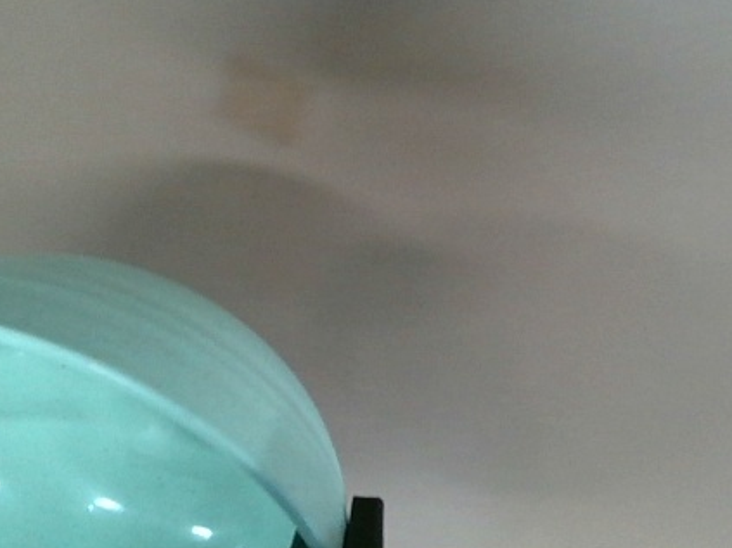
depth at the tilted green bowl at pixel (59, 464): 7.4 in.
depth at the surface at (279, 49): 8.6 in.
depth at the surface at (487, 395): 10.7 in.
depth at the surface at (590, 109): 8.4 in.
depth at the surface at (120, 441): 7.4 in.
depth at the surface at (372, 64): 8.5 in.
